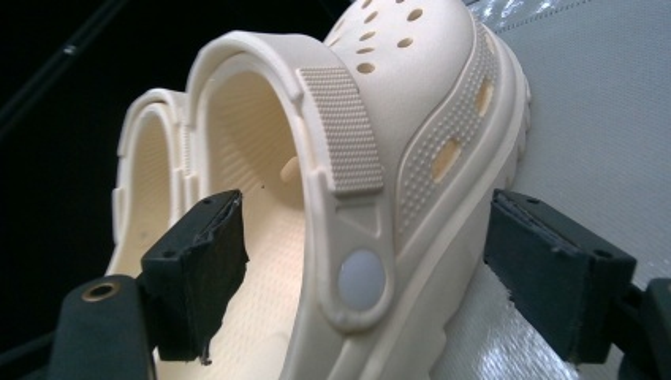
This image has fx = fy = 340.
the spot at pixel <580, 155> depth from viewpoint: 17.7 cm.
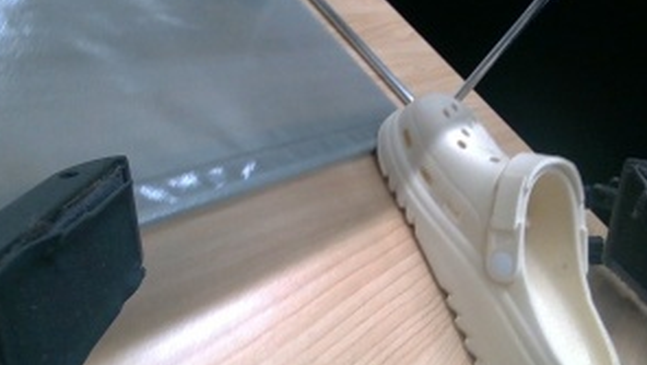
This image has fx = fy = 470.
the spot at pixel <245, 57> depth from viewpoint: 41.2 cm.
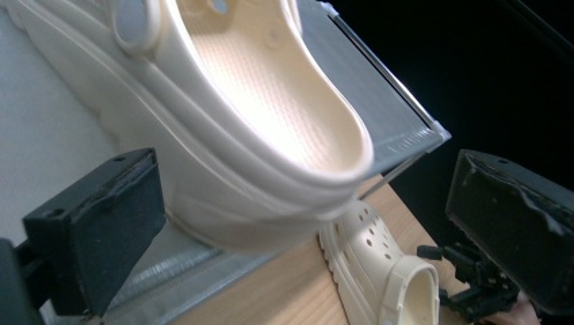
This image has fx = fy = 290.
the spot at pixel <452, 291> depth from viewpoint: 48.2 cm.
